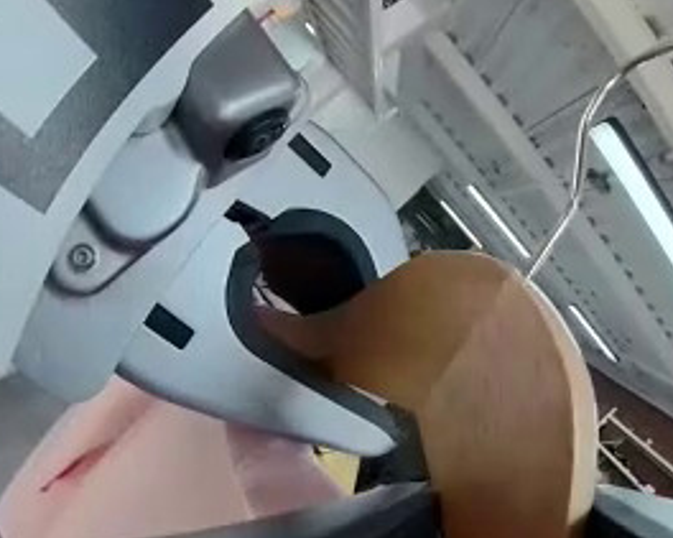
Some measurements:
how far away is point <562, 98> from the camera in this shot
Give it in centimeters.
217.8
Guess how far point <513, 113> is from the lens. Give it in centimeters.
297.2
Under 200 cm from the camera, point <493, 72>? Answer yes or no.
No.
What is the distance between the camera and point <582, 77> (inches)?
72.8
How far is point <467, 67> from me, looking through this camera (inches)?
118.5
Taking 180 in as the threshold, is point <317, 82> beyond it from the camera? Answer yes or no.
No.
